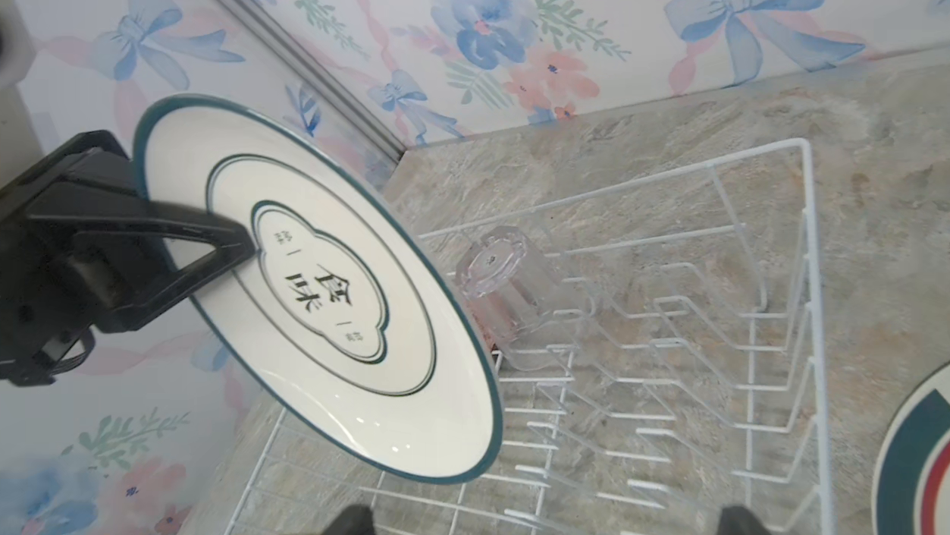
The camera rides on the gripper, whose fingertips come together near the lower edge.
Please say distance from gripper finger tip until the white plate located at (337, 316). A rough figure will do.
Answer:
151 mm
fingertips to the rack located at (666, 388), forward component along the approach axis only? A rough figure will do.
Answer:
233 mm
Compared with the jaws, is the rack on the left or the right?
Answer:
right
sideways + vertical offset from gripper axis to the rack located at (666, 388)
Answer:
95 mm to the right and 178 mm down
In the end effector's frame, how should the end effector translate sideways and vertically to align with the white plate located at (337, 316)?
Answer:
85 mm to the left and 36 mm down
